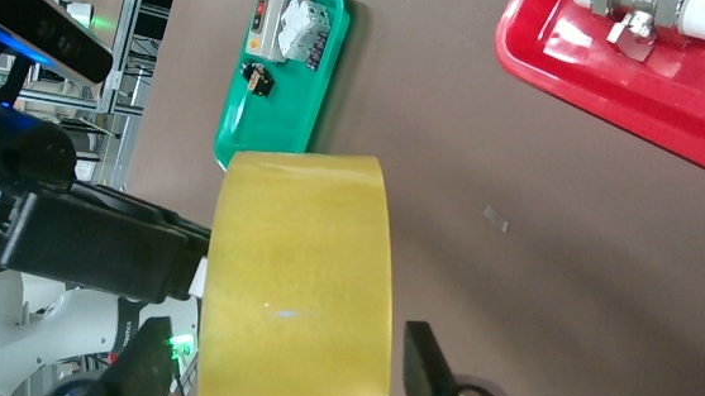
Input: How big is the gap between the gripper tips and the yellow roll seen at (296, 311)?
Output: The gap is 1.3 inches.
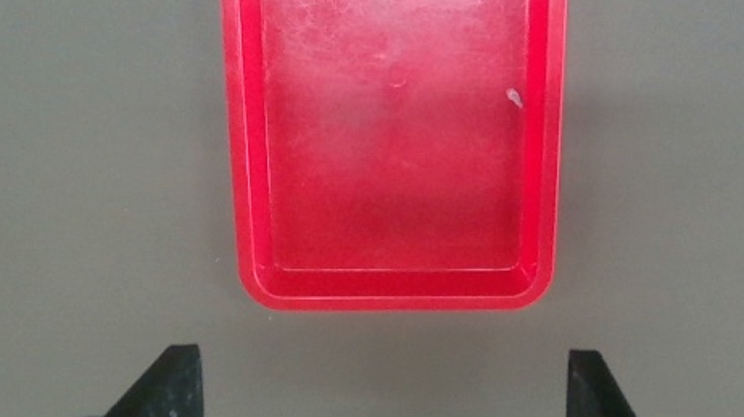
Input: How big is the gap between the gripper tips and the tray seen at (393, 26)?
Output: The gap is 14.8 inches.
